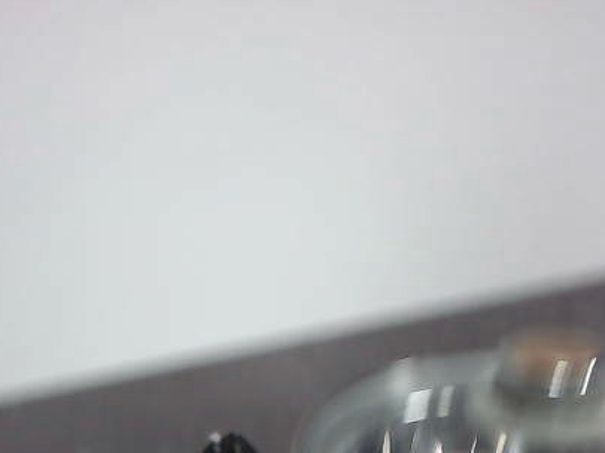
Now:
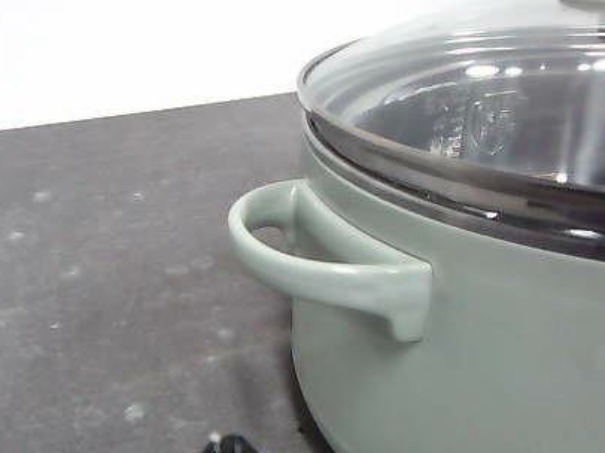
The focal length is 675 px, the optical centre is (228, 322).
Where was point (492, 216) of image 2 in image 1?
out of view
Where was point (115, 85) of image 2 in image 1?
[139, 344]
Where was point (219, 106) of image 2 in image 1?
[229, 356]
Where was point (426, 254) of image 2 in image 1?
out of view
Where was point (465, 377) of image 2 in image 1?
out of view
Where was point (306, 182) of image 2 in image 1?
out of view
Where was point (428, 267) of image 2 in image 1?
out of view
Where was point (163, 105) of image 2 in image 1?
[180, 355]
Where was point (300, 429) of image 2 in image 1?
out of view
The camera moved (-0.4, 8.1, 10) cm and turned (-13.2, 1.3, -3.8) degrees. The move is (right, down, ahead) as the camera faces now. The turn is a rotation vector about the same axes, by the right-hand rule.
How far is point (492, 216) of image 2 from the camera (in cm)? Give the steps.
Same point in image 1: out of view, so can't triangulate
Estimated depth: about 16.3 cm
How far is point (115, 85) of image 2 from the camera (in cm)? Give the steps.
Same point in image 1: (139, 344)
Lens distortion: small
Without the rotation = (139, 344) rotated by (13.2, -1.3, 3.8) degrees = (125, 180)
Shift in y = 180 - 85 = 95 px
Pixels from centre = 180 - 322 = -142 px
Depth = (focal length * move down - pixels from centre * move ahead) / shift = (675 * 8.1 - (-142) * 10) / 95 = (5467.5 - (-1420)) / 95 = 6887.5 / 95 = 72.5 cm
